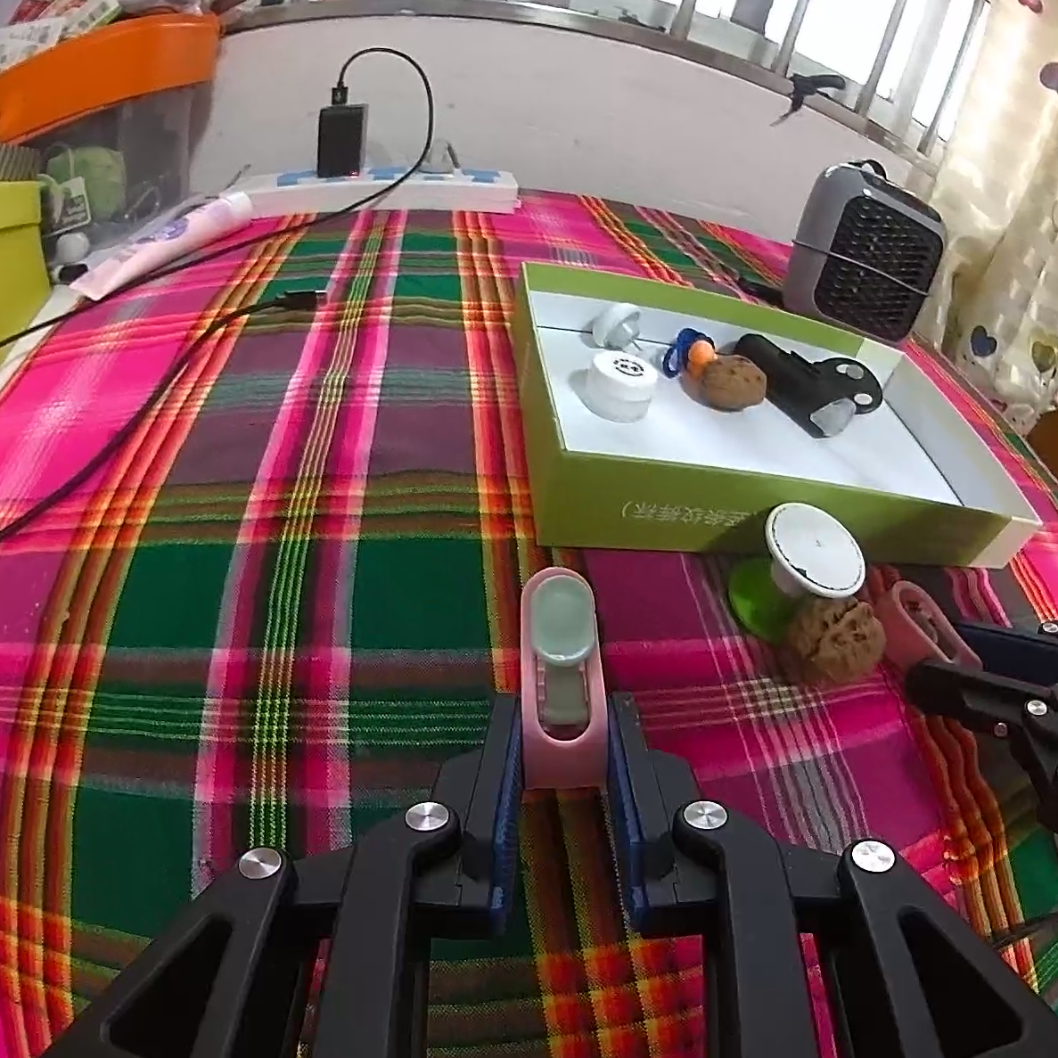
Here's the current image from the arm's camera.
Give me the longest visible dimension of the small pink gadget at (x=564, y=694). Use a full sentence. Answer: A ruler laid along the small pink gadget at (x=564, y=694) would read about 5.1 centimetres.
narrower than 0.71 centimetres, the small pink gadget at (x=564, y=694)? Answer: no
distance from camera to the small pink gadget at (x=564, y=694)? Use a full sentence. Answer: The small pink gadget at (x=564, y=694) appears at a camera distance of 11.4 centimetres.
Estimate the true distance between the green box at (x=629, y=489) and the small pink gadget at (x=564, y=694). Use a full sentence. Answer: The direct distance between the green box at (x=629, y=489) and the small pink gadget at (x=564, y=694) works out to 6.1 centimetres.
